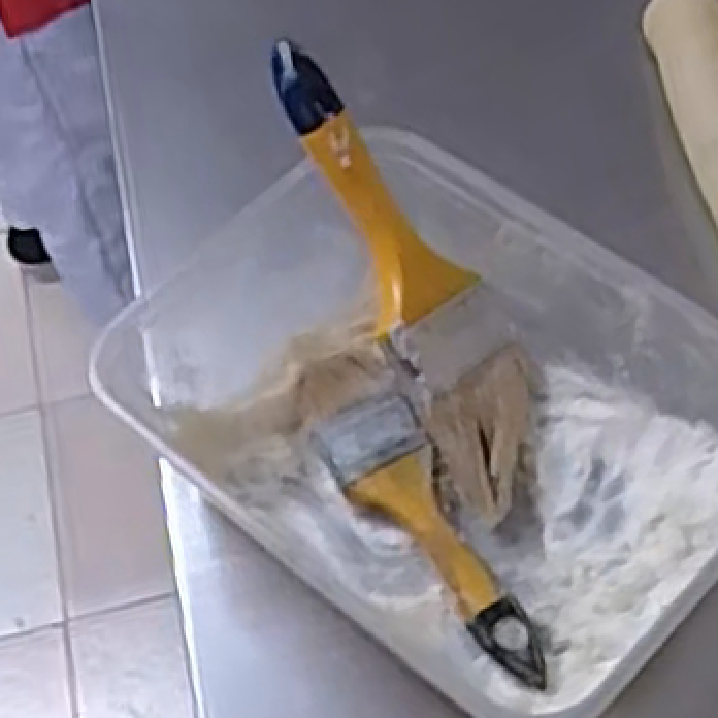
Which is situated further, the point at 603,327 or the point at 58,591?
the point at 58,591

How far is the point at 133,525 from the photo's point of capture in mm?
1527

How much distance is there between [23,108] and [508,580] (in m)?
0.832

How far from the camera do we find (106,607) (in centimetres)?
152.2

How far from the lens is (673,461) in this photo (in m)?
0.583

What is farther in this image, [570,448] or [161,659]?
[161,659]

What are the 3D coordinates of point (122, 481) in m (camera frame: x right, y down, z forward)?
(-0.269, 0.141, 1.530)

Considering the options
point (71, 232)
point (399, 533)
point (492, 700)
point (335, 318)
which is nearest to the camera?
point (492, 700)

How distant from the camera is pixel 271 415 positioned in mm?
623

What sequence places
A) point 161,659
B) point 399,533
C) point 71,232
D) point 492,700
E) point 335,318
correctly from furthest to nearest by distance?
point 161,659 → point 71,232 → point 335,318 → point 399,533 → point 492,700

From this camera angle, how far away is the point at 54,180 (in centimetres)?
131.3

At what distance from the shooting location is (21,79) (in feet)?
3.965

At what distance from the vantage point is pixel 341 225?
2.100ft

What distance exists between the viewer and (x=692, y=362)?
0.555 metres

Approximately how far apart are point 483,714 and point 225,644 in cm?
11.8

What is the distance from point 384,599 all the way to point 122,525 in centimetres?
100.1

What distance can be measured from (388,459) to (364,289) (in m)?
0.103

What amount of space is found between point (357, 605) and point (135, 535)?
99.1 cm

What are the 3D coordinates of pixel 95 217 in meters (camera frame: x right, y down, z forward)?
(-0.261, -0.140, 1.347)

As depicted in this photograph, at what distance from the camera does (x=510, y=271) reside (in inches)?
23.86

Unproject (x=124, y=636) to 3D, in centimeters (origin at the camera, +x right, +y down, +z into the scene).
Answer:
(-26.5, 31.6, 151.1)

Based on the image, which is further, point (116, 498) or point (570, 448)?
point (116, 498)

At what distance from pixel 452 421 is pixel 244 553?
0.365 ft
